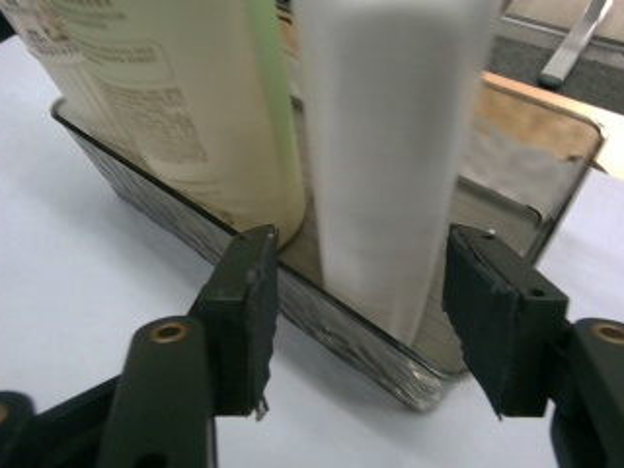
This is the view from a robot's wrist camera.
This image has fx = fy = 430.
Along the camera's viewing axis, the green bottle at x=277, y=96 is 18 cm out.
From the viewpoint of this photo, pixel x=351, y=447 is 20 cm away.
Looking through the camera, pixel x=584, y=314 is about 23 cm away.
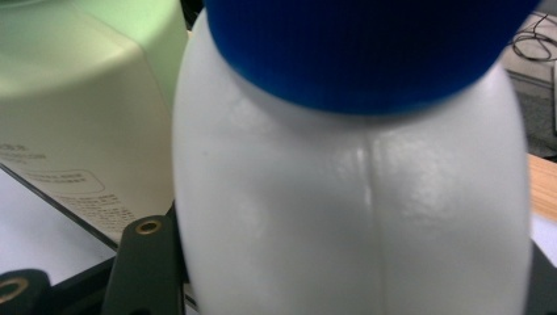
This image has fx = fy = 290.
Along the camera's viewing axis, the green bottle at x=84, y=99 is 8 cm out.
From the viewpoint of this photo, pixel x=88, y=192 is 10 cm away.
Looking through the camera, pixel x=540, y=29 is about 152 cm away.
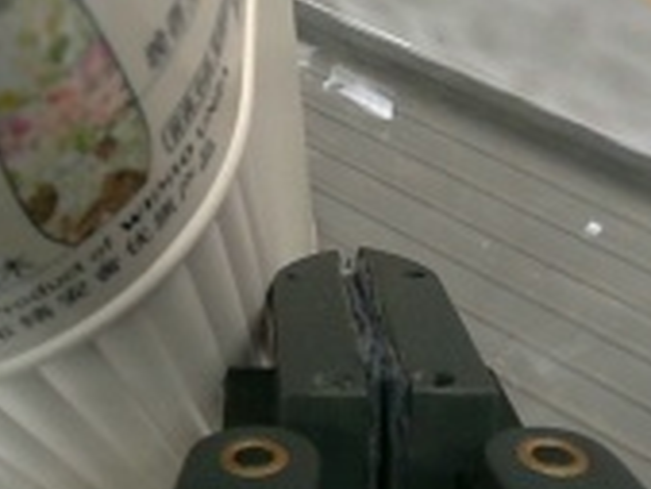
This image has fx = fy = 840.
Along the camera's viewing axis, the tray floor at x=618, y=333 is 19 cm out.
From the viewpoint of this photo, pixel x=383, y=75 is 22 cm away.
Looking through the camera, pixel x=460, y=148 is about 21 cm away.
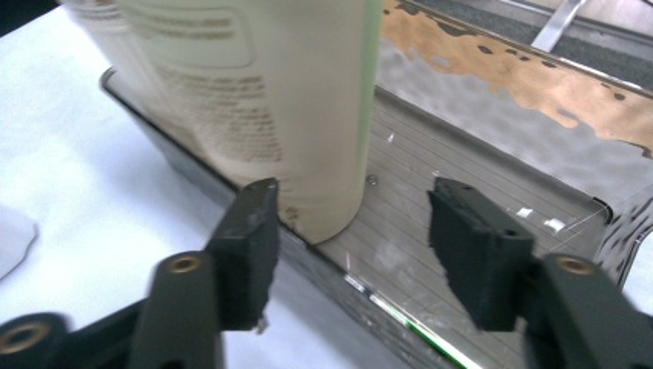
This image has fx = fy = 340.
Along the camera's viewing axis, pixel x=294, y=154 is 12 cm out.
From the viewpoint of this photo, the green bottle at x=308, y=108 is 10 cm away.
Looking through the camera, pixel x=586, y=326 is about 5 cm away.
